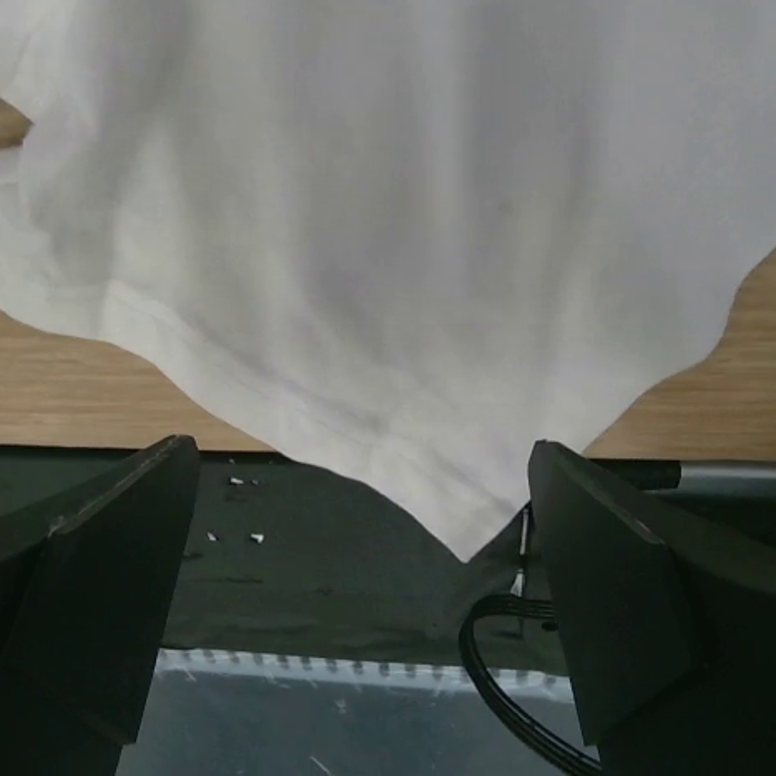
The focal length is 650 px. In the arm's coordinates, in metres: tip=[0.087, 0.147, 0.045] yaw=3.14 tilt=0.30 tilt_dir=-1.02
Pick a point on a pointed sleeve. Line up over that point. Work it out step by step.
Pointed sleeve: at (386, 279)
Where the gripper would land: (382, 366)
Error right in the image ≈ 0.000 m
Error up in the image ≈ 0.027 m
Image right, in the arm's axes = (cos(yaw), sin(yaw)) = (cos(3.14), sin(3.14)) = (-1.000, 0.002)
Image up, in the arm's axes = (-sin(yaw), cos(yaw)) = (-0.002, -1.000)
Move = error right × image right + error up × image up = 0.000 × (-1.000, 0.002) + 0.027 × (-0.002, -1.000) = (0.000, -0.027) m
New position = tip + move = (0.087, 0.147) + (0.000, -0.027) = (0.087, 0.120) m
Length of the move = √(0.000² + (-0.027)²) = 0.027 m
Lined up before the move (within 0.02 m)? 0.027 ≥ 0.02, so no
